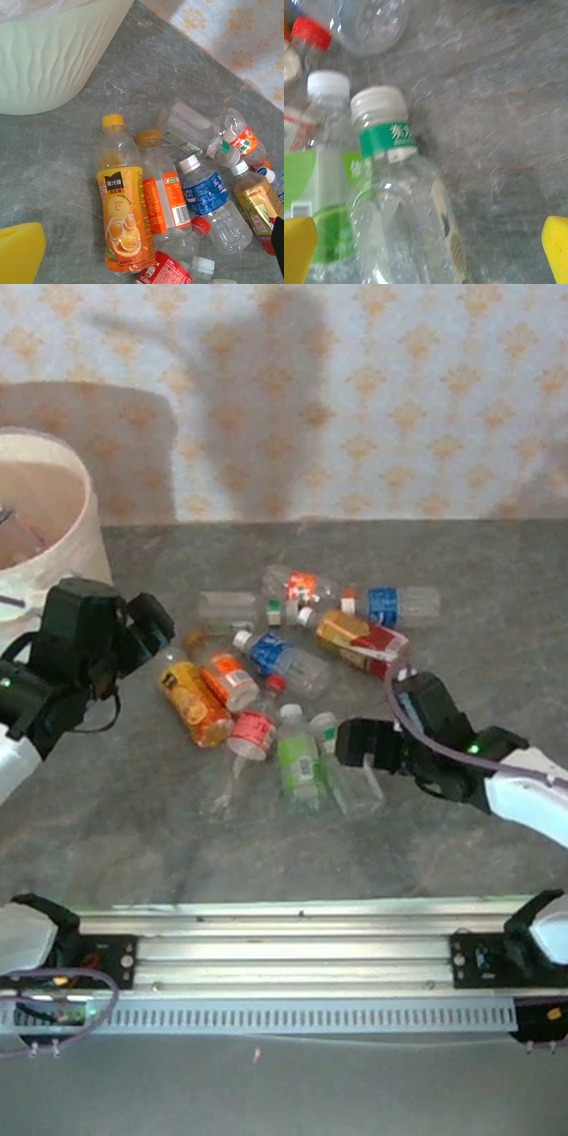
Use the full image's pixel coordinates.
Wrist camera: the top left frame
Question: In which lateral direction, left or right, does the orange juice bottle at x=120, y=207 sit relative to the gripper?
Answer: Left

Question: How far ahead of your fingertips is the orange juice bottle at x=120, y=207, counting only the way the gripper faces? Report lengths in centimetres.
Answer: 15.3 cm

